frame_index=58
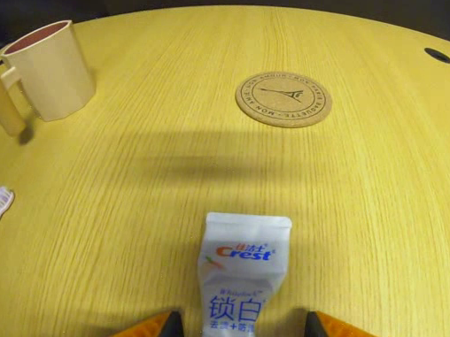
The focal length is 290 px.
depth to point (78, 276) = 0.16 meters
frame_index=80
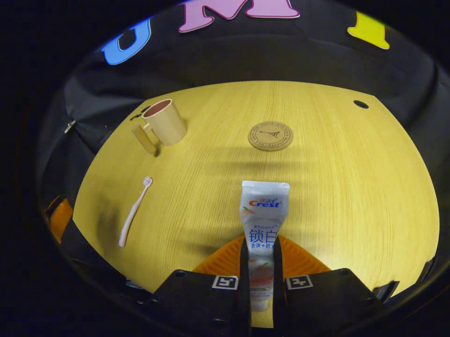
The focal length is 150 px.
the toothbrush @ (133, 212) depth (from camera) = 0.26 meters
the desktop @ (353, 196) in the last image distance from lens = 0.17 meters
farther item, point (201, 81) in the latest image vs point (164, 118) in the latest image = point (201, 81) in the latest image
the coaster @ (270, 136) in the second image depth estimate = 0.29 meters
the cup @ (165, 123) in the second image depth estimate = 0.31 meters
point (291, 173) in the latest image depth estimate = 0.23 meters
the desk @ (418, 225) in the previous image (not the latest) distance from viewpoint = 0.17 meters
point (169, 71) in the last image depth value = 0.48 meters
